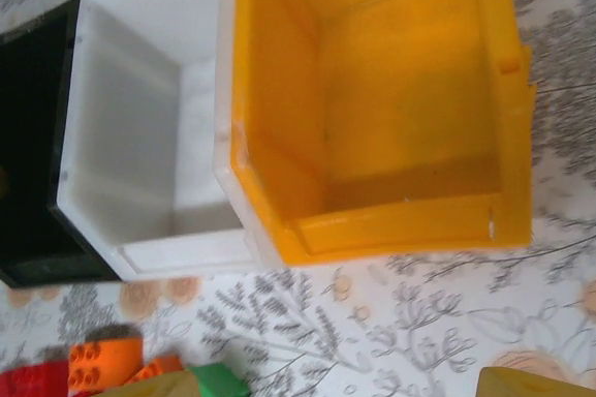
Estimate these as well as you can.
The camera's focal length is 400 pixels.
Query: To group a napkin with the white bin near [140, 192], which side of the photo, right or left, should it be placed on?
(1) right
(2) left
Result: 2
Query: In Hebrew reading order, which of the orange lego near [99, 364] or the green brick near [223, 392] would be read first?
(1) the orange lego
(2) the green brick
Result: 2
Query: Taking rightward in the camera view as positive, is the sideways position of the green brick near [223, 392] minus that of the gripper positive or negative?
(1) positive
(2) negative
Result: 2
